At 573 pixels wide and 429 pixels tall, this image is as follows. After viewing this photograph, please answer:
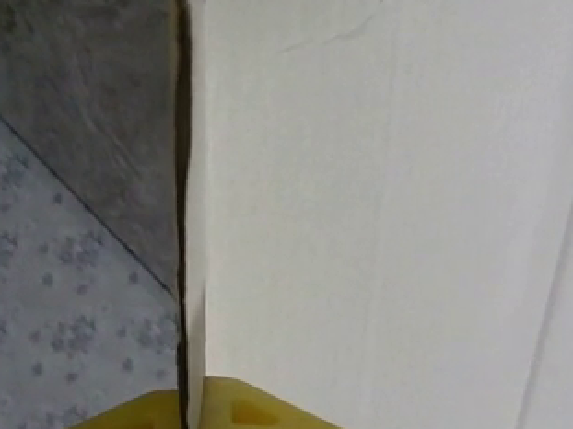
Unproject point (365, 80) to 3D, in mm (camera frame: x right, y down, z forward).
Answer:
(17, -29, 159)

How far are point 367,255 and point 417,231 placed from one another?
0.015 metres

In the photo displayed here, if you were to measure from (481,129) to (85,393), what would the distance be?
23.25 inches

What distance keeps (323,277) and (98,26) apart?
12.85 inches

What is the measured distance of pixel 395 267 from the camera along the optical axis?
7.53 inches

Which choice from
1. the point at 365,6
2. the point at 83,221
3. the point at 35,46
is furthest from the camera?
the point at 83,221

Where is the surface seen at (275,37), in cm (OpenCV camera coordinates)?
(-0.2, -3.6, 14.3)

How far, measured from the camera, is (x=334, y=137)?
6.37 inches

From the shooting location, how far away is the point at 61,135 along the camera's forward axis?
24.58 inches

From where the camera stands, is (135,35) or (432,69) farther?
(135,35)

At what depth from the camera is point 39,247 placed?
71.6cm

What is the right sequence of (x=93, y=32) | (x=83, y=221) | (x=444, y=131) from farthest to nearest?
(x=83, y=221) > (x=93, y=32) > (x=444, y=131)

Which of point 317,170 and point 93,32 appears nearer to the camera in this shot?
point 317,170

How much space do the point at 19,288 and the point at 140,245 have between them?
0.135 meters

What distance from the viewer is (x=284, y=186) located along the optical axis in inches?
6.31

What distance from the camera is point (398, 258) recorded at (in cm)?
19.1

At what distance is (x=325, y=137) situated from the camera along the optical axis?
160mm

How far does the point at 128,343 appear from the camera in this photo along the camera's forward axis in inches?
28.24

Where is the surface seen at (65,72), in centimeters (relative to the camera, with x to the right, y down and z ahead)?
(-16.9, -10.8, 52.8)

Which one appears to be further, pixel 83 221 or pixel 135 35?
pixel 83 221

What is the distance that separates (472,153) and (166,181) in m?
0.378

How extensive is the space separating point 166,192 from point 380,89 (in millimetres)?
407

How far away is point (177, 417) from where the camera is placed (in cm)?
8.3
